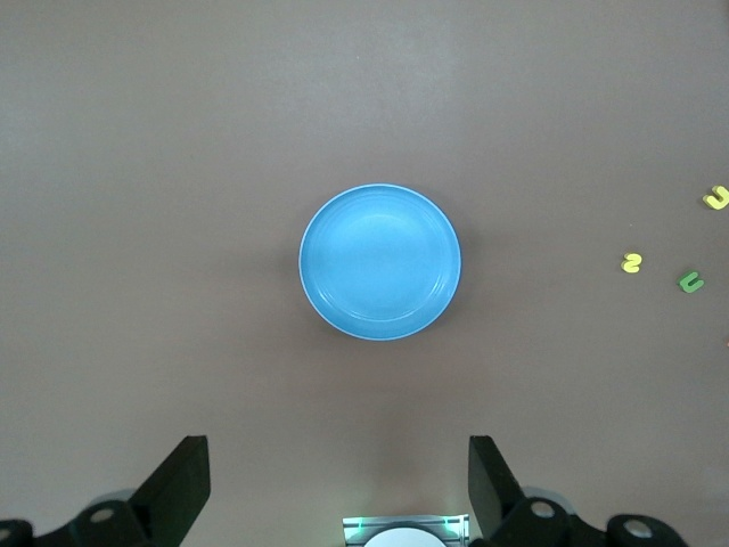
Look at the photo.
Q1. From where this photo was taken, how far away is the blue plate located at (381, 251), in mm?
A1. 553 millimetres from the camera.

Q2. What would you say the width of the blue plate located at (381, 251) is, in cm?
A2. Somewhere near 19.6 centimetres.

